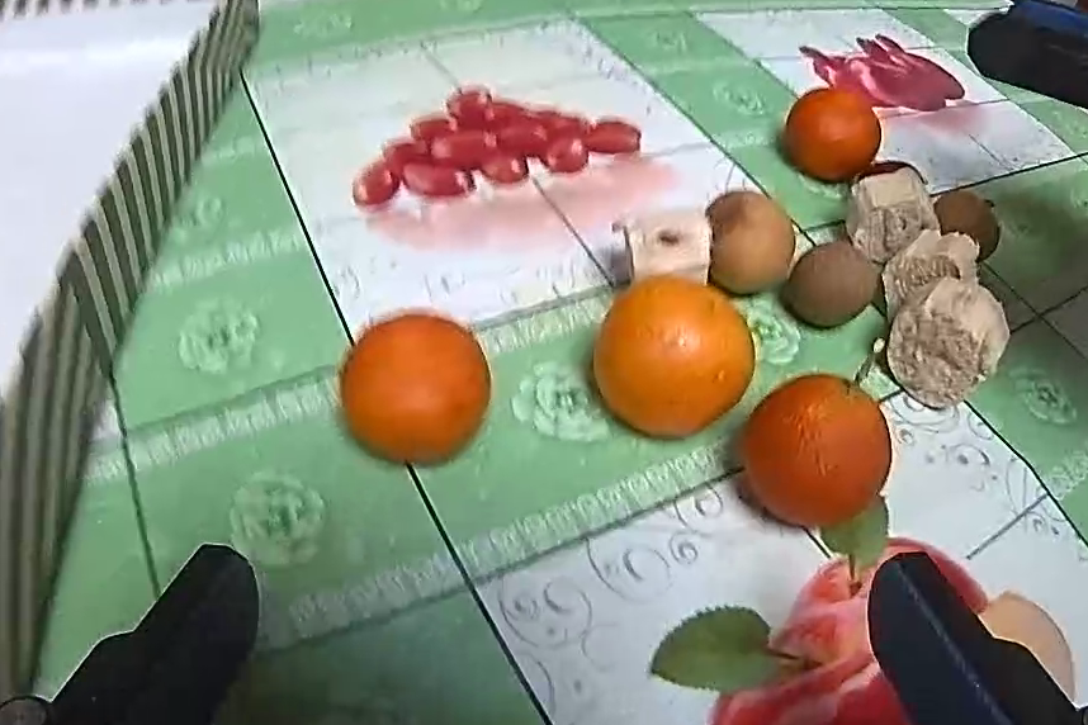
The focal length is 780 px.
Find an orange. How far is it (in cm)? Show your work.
Location: (675, 352)
Edges: (637, 430), (708, 287)
Apparent size = √((708 - 637)² + (430 - 287)²) = 160 px
Actual size ≈ 3.4 cm
Depth = focal length × actual size / apparent size = 780 × 3.4 / 160 = 16.6 cm
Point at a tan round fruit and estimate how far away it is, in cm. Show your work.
Location: (752, 250)
Edges: (749, 190), (754, 293)
Apparent size = √((754 - 749)² + (293 - 190)²) = 103 px
Actual size ≈ 2.7 cm
Depth = focal length × actual size / apparent size = 780 × 2.7 / 103 = 20.4 cm
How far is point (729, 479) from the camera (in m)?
0.17
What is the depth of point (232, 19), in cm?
23.4
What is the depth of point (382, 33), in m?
0.28
